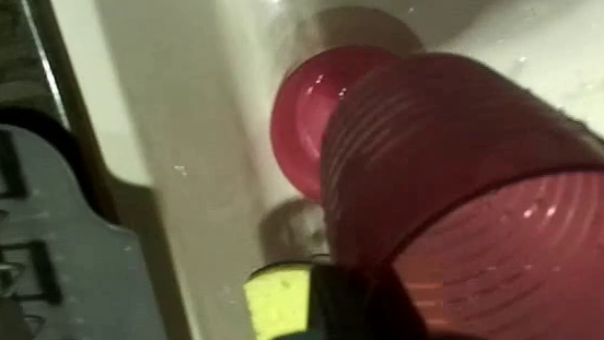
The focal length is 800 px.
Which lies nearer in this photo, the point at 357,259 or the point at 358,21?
the point at 357,259

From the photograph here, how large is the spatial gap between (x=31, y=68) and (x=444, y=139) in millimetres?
306

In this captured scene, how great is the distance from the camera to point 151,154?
1.574 feet

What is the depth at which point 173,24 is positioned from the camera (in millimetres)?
519

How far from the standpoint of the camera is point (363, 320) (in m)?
0.142

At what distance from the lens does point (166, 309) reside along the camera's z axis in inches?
18.71

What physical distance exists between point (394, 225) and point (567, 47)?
45.7 cm

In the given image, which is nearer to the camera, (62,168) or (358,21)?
(62,168)

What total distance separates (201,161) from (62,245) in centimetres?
14.0

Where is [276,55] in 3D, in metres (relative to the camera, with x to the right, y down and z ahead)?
(-0.020, -0.085, 0.606)

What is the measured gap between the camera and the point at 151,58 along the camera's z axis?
0.492 m

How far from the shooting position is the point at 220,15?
575 millimetres

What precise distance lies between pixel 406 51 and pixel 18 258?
0.314 metres

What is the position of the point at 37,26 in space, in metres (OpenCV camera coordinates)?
(-0.138, -0.075, 0.414)

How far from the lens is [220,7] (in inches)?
22.65

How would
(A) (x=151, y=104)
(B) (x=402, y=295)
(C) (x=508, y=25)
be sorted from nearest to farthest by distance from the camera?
(B) (x=402, y=295) < (A) (x=151, y=104) < (C) (x=508, y=25)

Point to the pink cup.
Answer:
(511, 209)

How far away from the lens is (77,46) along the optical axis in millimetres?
440
